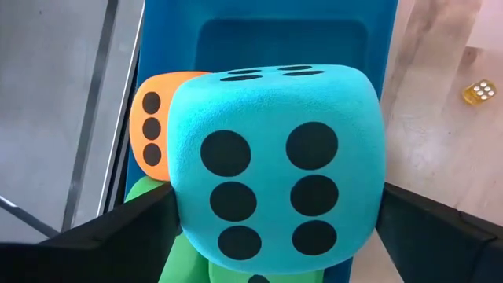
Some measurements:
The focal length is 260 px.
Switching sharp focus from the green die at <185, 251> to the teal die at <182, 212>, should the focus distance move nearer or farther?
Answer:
nearer
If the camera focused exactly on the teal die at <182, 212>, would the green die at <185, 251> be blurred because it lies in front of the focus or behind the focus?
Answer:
behind the focus
